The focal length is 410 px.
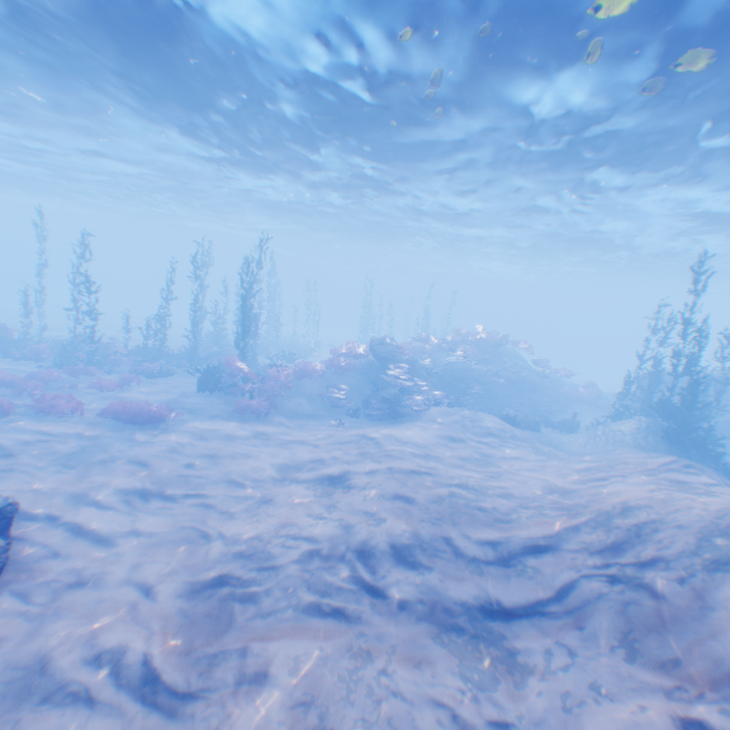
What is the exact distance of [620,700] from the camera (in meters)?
5.09

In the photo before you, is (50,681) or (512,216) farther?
(512,216)

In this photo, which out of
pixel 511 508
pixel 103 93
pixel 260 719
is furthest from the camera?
pixel 103 93

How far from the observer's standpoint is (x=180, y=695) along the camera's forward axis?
202 inches

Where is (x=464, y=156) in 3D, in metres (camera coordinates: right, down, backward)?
(4.58, -9.69, -18.93)

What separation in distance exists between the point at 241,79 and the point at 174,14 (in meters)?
3.27

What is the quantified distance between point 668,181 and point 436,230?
65.5 feet

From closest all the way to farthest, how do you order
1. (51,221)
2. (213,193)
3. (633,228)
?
(633,228), (213,193), (51,221)

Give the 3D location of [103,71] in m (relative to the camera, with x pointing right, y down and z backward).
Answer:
(-9.75, -10.91, -14.59)

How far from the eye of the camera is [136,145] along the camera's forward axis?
22.7 m

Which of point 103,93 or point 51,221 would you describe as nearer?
point 103,93

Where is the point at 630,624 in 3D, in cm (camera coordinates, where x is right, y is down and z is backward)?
(370, 362, -586)

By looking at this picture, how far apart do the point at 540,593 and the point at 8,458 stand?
44.7ft

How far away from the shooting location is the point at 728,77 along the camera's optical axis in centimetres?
1127

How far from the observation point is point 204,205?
39159mm

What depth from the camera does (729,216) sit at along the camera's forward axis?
23.3 m

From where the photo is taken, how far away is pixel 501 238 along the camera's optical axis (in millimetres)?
37882

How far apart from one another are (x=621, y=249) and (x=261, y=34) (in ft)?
115

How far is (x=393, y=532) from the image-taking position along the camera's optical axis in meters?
8.39

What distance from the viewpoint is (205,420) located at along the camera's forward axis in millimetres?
16170

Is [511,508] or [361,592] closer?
[361,592]

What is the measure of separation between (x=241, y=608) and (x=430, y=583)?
10.5 ft

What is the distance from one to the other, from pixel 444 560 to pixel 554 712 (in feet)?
8.82
